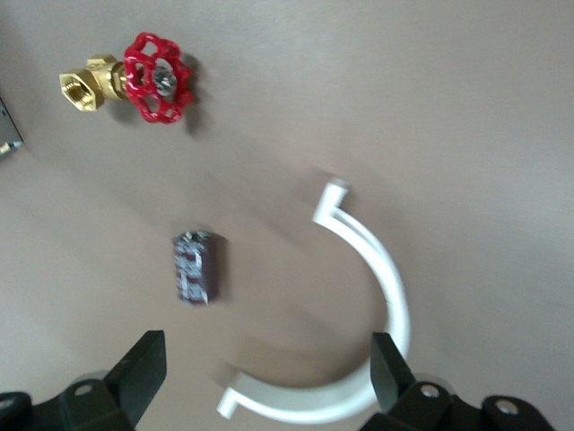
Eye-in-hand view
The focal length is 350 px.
Operator: Is the camera more than 0.11 m away from the white curved clip at x=382, y=278? Return a boolean.
Robot: true
Operator: which one is more distant the dark cylindrical capacitor at x=195, y=268 or the red handwheel at x=135, y=82
Use a full sentence.
Robot: Of the dark cylindrical capacitor at x=195, y=268 and the red handwheel at x=135, y=82, the more distant from the viewpoint is the dark cylindrical capacitor.
Operator: What depth does the camera see pixel x=307, y=294 at, in m? Round it. Tell me briefly.
Robot: Pixel x=307, y=294 has a depth from the camera of 0.25 m.
Operator: How far away does pixel x=72, y=145 sit from the point where this was shot, in m? Round it. Use a full sentence.
Robot: In this image, the depth of pixel x=72, y=145 is roughly 0.26 m.
Operator: What is the depth value of pixel x=230, y=195, in m? Round it. Tell me briefly.
Robot: Looking through the camera, pixel x=230, y=195 is about 0.24 m away.
